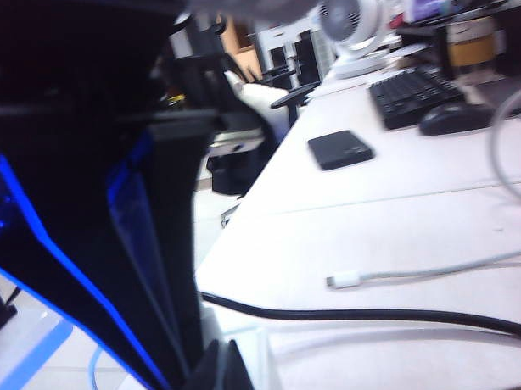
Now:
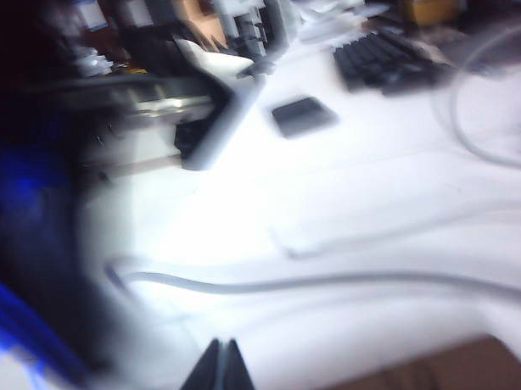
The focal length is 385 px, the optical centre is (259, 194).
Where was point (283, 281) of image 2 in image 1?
[326, 312]
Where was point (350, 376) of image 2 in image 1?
out of view
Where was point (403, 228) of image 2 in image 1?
[446, 267]
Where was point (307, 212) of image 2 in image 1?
[347, 245]
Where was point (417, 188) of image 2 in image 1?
[458, 228]
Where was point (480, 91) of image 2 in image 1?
[519, 134]
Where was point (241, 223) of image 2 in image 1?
[281, 252]
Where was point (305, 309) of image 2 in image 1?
[349, 342]
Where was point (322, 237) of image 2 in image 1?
[364, 271]
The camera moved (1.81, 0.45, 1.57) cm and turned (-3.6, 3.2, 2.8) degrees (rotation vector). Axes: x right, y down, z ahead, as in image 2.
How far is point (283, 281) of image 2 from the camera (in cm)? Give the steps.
Match in image 1: (326, 312)
Lens distortion: small
Without the rotation = (326, 312) rotated by (3.6, -3.2, -2.8) degrees = (308, 282)
Parallax in x = 308 - 283 = 25 px
Pixels from centre = 308 - 259 = 49 px
Depth = (focal length * move right - pixels from centre * move ahead) / parallax = (385 * 1.81 - 49 * 1.57) / 25 = (696.85 - 76.93) / 25 = 619.92 / 25 = 24.8 cm
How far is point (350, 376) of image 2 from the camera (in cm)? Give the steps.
Match in image 1: out of view, so can't triangulate
Depth ≈ 18.1 cm
